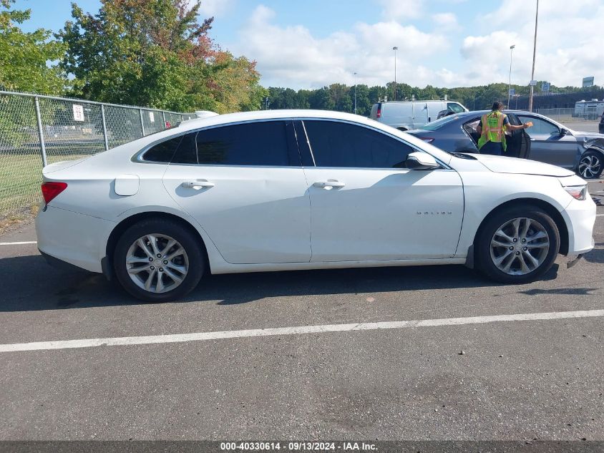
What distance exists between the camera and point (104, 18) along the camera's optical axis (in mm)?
26321

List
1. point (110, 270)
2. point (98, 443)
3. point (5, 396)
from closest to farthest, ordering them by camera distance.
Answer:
point (98, 443) → point (5, 396) → point (110, 270)

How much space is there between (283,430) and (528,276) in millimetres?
3024

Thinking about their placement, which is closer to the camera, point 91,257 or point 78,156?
point 91,257

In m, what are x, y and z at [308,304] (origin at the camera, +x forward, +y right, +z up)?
(4.13, 0.05, -0.67)

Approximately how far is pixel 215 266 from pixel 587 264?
3.85 m

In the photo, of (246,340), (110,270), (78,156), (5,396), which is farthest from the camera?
(78,156)

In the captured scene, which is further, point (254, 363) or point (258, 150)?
point (258, 150)

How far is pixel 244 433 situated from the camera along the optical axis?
2451 millimetres

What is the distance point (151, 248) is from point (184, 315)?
0.65 metres

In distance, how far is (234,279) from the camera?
15.8 feet

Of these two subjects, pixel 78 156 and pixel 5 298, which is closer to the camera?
pixel 5 298

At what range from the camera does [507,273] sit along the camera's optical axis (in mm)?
4444

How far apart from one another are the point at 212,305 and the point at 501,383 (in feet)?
7.73

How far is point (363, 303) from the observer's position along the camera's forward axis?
13.6ft

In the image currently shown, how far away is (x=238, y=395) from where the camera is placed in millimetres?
2789

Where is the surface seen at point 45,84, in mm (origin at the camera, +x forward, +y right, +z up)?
(17413, -9320, 5147)

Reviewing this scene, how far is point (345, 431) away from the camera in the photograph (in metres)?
2.45

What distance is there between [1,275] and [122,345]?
98.1 inches

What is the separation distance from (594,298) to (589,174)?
8.17 metres

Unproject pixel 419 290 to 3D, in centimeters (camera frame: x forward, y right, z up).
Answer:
(439, 108, -59)

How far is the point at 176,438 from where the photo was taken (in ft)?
7.96

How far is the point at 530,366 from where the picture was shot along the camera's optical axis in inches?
120
